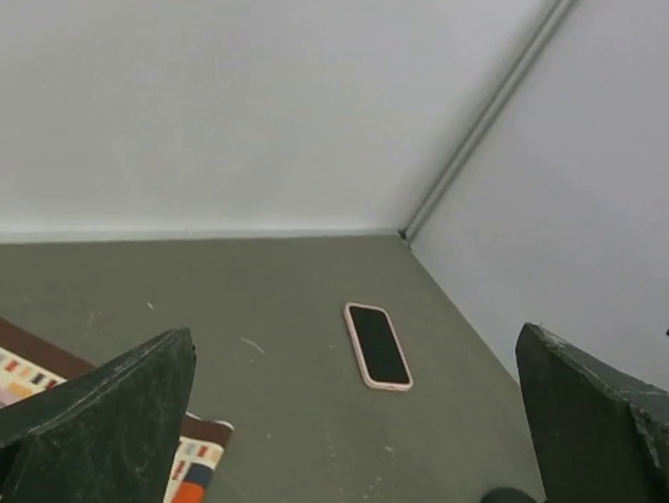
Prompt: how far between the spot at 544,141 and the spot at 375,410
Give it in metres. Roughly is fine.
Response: I'd say 0.54 m.

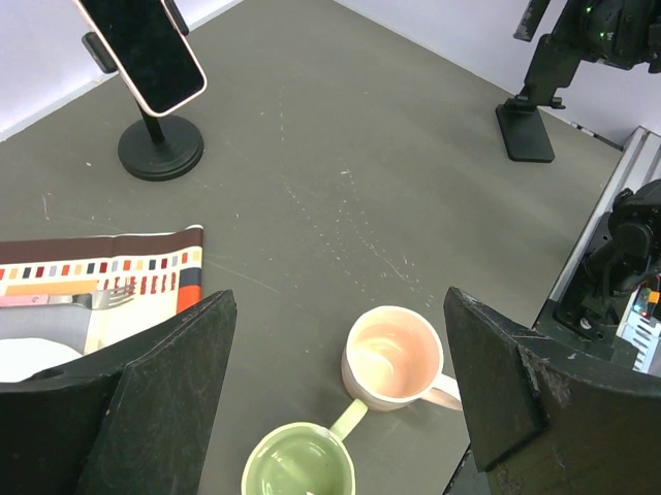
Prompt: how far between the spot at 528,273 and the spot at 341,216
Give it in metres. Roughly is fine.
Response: I'd say 0.25 m.

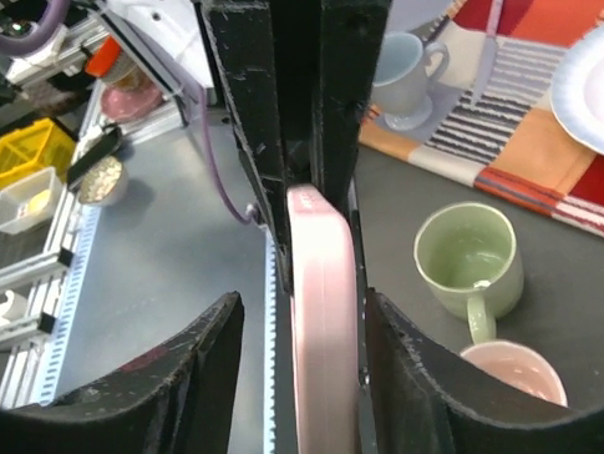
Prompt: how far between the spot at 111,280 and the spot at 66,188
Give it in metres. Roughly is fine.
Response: I'd say 0.30 m.

